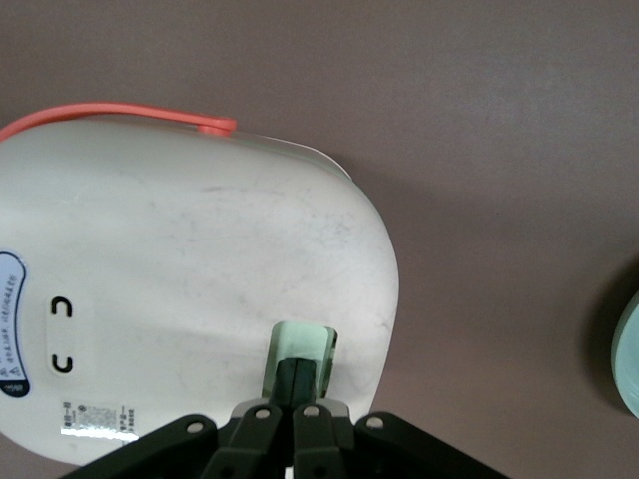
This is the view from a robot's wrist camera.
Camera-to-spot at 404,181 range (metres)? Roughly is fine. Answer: 0.32 m
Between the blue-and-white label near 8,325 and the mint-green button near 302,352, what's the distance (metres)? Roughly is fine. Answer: 0.11 m
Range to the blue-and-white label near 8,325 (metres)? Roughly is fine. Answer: 0.15 m
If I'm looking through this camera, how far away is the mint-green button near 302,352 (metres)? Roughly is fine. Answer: 0.15 m
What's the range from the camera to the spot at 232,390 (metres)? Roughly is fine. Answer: 0.16 m
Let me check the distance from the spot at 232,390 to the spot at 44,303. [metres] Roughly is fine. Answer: 0.08 m
